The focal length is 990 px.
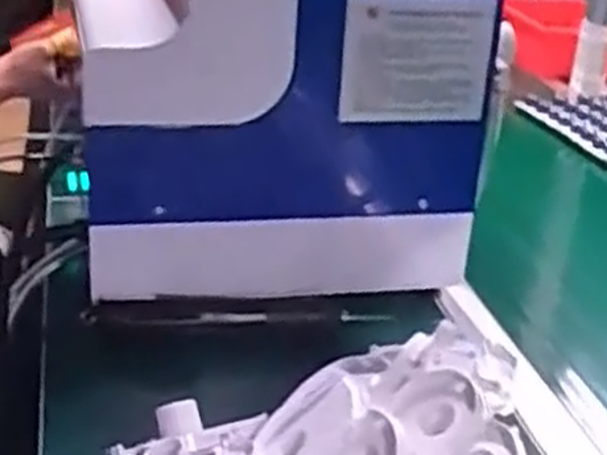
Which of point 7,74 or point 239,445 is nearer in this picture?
point 239,445

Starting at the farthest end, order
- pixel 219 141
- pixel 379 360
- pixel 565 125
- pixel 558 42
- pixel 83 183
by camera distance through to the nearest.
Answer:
pixel 558 42, pixel 565 125, pixel 83 183, pixel 219 141, pixel 379 360

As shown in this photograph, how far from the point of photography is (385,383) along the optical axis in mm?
623

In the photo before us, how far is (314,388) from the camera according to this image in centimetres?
62.9

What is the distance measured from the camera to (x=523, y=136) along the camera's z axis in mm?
1417

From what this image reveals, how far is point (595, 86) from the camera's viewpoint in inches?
58.07

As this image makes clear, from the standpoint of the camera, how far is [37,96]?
1.122m

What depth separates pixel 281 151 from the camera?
2.638 feet

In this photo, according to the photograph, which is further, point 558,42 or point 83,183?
point 558,42

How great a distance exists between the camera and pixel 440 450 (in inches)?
22.66

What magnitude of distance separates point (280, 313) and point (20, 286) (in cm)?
24.8

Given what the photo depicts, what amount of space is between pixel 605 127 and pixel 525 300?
0.402 meters

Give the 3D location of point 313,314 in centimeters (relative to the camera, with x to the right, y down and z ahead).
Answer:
(0.8, 7.2, 81.7)

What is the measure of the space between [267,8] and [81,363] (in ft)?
1.009

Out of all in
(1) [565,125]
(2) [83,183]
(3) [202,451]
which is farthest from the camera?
(1) [565,125]

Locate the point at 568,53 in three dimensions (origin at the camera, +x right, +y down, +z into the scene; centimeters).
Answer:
(39.5, -26.0, 148.7)

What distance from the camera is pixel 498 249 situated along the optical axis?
162.4 centimetres

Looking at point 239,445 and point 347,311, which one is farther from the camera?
point 347,311

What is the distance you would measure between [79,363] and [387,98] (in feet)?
1.037

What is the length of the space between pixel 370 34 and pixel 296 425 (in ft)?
0.993

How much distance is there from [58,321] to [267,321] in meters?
0.164

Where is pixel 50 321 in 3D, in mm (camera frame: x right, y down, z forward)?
(-198, 73, 779)

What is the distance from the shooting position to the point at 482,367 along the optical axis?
72.1 cm
